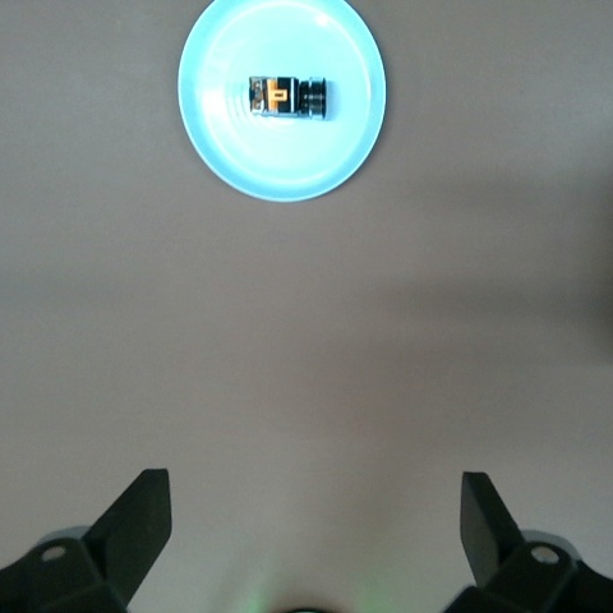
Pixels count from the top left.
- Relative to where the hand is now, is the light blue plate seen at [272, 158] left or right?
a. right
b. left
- b. left
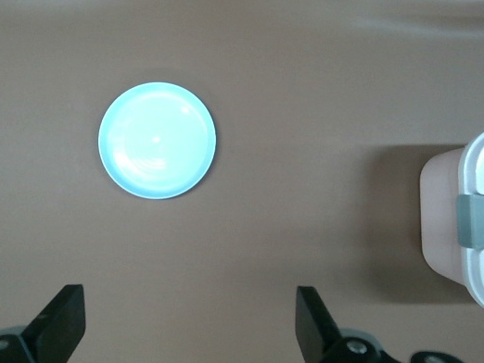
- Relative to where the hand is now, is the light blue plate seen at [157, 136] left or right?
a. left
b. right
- a. left
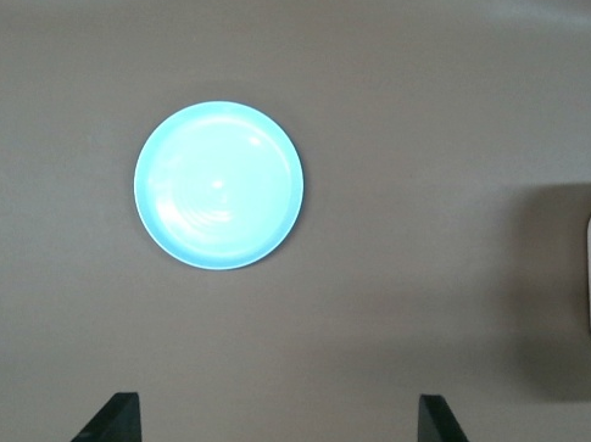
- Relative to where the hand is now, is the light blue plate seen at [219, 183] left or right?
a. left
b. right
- a. left
